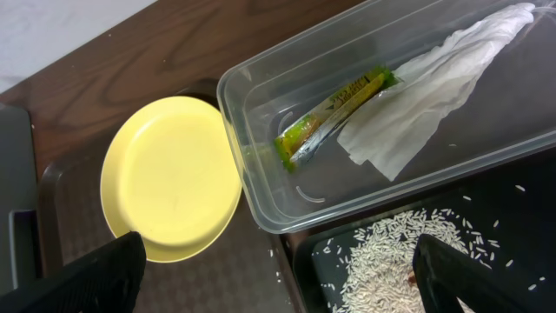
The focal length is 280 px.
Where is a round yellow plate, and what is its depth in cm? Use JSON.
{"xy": [170, 183], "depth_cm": 33.2}
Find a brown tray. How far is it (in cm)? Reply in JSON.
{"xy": [224, 281], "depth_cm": 29.5}
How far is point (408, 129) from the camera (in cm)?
25.6
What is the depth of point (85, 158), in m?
0.378
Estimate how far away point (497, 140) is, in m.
0.247
